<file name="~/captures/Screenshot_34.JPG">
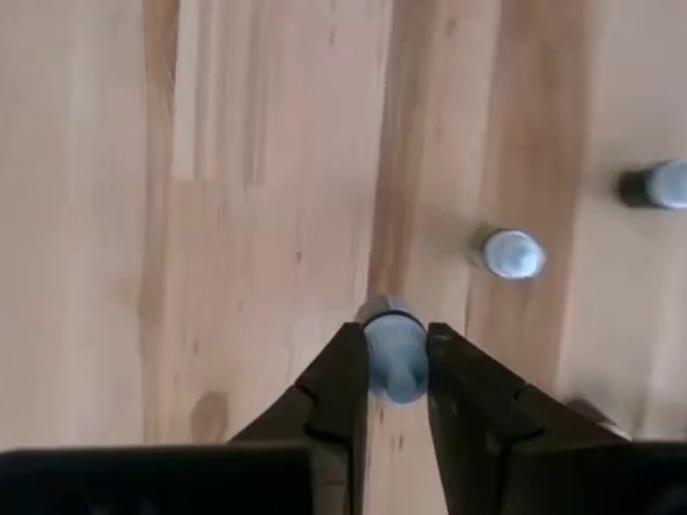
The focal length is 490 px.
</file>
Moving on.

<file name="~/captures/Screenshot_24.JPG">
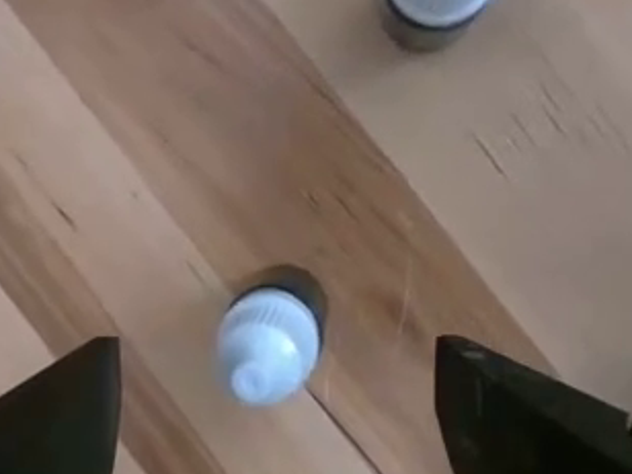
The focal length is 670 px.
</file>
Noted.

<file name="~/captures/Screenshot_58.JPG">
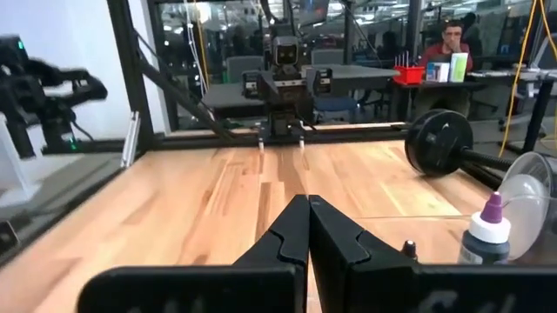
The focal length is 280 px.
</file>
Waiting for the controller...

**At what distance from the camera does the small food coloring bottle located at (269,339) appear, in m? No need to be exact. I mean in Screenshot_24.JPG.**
0.11m

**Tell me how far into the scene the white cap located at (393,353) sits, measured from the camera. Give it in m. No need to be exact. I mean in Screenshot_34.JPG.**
0.10m

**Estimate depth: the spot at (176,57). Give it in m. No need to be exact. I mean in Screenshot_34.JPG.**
0.20m

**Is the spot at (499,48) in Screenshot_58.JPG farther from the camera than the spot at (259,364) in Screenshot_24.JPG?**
yes

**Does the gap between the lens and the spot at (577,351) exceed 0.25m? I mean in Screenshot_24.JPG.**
no

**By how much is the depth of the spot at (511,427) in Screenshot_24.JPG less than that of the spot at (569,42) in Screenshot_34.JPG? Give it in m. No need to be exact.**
0.11m

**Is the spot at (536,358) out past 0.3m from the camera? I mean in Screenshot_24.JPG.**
no

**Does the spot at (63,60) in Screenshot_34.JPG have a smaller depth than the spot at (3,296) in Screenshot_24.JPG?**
no

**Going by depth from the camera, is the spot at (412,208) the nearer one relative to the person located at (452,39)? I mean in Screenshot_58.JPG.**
yes

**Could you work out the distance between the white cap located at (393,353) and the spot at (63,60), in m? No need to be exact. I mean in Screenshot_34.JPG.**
0.20m

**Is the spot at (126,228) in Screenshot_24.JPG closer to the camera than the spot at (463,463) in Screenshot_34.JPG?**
no

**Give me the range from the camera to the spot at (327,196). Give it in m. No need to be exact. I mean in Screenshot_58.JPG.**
0.48m

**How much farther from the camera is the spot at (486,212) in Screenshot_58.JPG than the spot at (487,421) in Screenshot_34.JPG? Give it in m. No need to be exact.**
0.17m

